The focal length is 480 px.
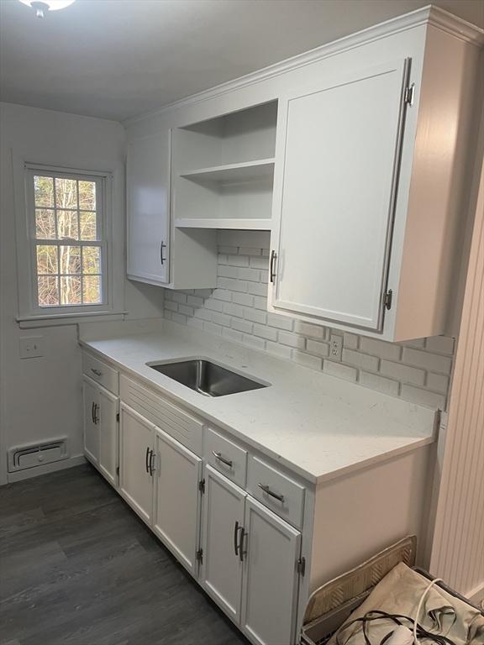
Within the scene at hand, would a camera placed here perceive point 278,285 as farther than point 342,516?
Yes

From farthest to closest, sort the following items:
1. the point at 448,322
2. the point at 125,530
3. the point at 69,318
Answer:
1. the point at 69,318
2. the point at 125,530
3. the point at 448,322

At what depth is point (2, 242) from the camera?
2943mm

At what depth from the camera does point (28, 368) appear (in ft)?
10.4

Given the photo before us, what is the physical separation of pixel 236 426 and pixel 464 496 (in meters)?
1.04

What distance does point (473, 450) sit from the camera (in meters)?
2.02

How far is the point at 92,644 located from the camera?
1972 millimetres

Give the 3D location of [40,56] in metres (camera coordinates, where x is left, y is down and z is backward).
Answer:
(0.87, -1.15, -2.07)

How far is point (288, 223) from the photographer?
6.59ft

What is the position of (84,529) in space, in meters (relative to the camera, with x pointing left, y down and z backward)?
(0.89, 1.17, -2.71)

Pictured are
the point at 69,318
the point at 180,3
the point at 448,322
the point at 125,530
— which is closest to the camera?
the point at 180,3

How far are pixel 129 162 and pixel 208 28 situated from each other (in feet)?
5.29

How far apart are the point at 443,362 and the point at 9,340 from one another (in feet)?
8.43

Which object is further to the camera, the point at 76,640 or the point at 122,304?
the point at 122,304

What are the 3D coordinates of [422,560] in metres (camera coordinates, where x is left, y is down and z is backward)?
(-0.75, 0.99, -2.00)

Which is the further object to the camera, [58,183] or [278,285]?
[58,183]

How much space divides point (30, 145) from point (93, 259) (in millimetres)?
805

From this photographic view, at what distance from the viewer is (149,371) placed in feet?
8.49

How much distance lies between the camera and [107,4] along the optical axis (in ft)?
5.13

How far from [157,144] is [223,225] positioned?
0.81 m

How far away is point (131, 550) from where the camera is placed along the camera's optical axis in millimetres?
2541

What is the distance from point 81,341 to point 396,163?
95.0 inches

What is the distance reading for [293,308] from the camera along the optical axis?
6.70 ft
